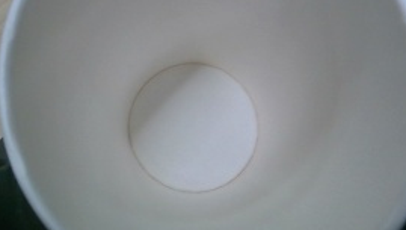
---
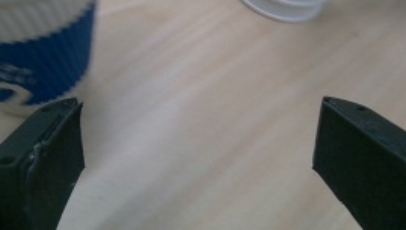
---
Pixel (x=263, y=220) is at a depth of 17.2cm.
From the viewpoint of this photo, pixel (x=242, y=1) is 24.4cm away.
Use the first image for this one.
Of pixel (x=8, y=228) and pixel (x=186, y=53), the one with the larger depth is pixel (x=186, y=53).
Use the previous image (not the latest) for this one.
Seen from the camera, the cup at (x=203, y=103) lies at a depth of 13.9cm.
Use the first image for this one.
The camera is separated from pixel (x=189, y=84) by 13.9cm.
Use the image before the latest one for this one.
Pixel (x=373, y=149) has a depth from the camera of 7.4cm.
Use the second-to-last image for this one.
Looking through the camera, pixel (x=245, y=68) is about 12.4cm away.
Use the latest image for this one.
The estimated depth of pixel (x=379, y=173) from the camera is 7.0cm.
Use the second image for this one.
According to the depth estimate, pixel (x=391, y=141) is 7.0cm from the camera.
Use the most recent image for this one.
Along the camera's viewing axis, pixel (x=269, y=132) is 19.8cm out.
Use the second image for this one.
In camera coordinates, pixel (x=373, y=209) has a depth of 7.2cm.
